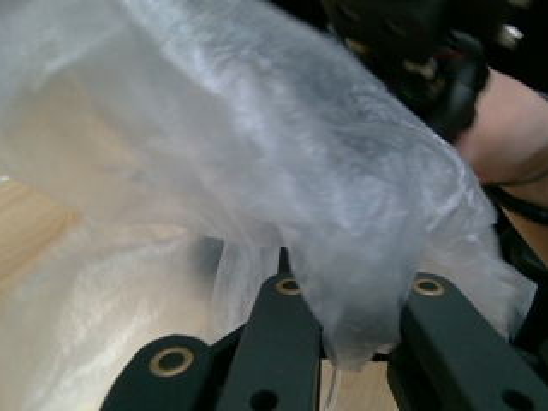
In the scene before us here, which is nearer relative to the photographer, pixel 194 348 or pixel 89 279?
pixel 194 348

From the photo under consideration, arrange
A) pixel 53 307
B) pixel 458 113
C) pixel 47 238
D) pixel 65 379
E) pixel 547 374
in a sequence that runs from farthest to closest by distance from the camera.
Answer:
1. pixel 47 238
2. pixel 53 307
3. pixel 65 379
4. pixel 458 113
5. pixel 547 374

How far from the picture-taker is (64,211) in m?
0.358

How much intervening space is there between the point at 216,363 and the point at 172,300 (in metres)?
0.236

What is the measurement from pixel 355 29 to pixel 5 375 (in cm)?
28.9

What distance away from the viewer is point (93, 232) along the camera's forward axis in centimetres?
32.8

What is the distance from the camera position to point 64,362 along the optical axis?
0.843ft

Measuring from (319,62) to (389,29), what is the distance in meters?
0.030

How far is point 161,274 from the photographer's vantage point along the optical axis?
29.8 centimetres

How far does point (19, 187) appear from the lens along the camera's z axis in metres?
0.364

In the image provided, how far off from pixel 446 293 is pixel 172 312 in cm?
24.2

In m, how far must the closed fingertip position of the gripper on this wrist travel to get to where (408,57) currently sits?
0.078

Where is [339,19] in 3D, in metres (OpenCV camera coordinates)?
(0.027, -0.075, 0.148)

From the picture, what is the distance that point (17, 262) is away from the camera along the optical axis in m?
0.308

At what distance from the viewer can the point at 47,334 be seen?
0.270m

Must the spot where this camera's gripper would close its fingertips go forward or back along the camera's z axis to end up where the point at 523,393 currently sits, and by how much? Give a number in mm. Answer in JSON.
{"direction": "back", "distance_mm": 66}

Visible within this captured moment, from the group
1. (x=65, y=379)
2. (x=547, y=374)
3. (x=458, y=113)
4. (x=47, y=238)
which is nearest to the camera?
(x=547, y=374)

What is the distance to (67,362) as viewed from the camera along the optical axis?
0.843 feet

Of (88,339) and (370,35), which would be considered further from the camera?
(88,339)

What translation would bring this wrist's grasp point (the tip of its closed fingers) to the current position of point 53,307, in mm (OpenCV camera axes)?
(-179, 67, 172)

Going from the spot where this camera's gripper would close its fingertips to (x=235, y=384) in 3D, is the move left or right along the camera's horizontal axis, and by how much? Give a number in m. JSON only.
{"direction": "left", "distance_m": 0.024}

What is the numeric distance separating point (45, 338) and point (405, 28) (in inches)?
11.48

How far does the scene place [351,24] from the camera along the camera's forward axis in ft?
0.479

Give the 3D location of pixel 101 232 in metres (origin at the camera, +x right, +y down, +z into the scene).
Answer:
(-0.145, 0.023, 0.327)

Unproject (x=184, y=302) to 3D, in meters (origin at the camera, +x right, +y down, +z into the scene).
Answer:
(-0.067, 0.072, 0.284)

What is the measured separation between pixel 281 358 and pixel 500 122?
171 mm

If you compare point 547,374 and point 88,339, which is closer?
point 547,374
